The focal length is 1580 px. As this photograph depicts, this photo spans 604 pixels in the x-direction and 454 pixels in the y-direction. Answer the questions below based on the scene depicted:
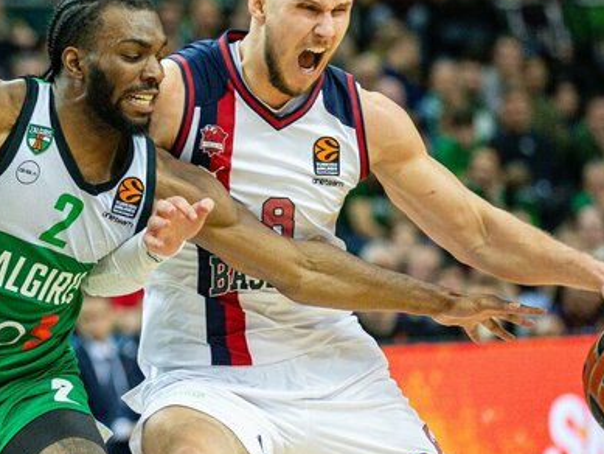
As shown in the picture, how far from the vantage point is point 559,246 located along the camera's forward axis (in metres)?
6.16

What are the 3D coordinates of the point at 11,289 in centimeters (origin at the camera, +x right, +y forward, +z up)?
(-101, 547, -22)

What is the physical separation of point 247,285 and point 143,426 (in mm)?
691

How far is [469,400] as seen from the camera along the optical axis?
31.4ft

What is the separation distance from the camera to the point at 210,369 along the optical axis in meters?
5.89

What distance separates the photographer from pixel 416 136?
616 cm

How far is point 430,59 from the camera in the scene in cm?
1444

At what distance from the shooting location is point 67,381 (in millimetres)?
5697

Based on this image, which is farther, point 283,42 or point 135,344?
point 135,344

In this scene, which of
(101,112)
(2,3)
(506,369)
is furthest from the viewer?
(2,3)

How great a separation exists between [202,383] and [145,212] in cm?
68

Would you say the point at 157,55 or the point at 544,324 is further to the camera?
the point at 544,324

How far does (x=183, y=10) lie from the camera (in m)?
13.0

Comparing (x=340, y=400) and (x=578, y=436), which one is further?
(x=578, y=436)

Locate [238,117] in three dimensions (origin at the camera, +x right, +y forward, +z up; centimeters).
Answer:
(-24, 593, 41)

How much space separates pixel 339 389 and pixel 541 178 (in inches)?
316

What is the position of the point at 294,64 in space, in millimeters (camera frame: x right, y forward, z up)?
(-28, 5819, 598)

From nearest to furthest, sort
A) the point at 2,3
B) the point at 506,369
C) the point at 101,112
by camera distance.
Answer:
the point at 101,112 → the point at 506,369 → the point at 2,3

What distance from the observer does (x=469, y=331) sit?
597 centimetres

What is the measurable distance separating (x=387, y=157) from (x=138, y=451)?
150 centimetres

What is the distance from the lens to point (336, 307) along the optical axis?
576 centimetres

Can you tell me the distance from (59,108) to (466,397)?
15.4ft

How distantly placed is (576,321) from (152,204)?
639 cm
